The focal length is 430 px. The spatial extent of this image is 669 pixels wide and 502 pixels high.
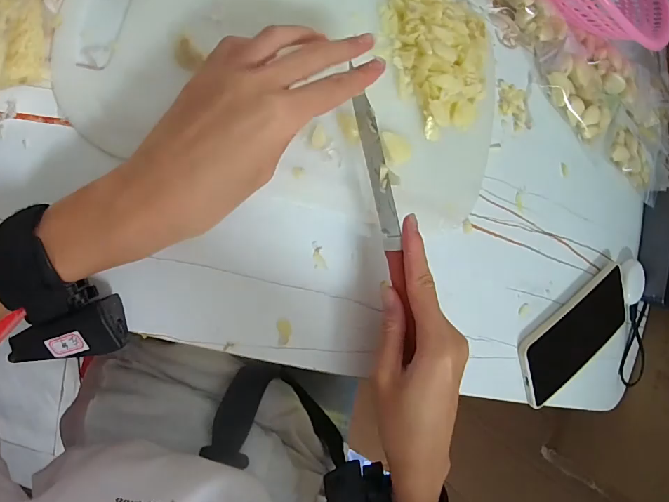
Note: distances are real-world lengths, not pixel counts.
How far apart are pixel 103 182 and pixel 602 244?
1.493ft

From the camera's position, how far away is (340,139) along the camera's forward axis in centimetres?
27.7

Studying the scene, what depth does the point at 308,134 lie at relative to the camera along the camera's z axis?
10.50 inches

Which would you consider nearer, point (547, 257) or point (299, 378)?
point (547, 257)

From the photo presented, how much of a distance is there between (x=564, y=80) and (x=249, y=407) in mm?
405

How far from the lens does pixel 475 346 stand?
340 millimetres

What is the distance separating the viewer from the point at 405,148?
0.965 feet

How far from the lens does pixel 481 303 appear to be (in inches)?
13.27

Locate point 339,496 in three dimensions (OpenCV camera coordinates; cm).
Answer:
(1.1, 18.2, 28.6)

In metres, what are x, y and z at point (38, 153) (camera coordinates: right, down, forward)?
(-0.179, -0.065, 0.216)

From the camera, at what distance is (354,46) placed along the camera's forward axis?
0.223 m

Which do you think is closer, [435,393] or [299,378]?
[435,393]

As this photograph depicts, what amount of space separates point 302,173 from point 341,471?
212mm

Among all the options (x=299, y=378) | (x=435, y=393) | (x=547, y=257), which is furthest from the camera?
(x=299, y=378)

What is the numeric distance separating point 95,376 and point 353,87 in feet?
1.134

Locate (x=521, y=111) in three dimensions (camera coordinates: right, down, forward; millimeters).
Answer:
(167, -121, 337)

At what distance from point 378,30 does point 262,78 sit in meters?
0.140

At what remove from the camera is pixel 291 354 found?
0.281 metres

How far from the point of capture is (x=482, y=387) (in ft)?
1.204

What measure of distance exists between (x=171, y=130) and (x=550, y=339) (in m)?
0.353

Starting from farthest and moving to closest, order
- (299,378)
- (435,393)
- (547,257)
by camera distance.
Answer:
(299,378), (547,257), (435,393)

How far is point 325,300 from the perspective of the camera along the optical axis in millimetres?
287
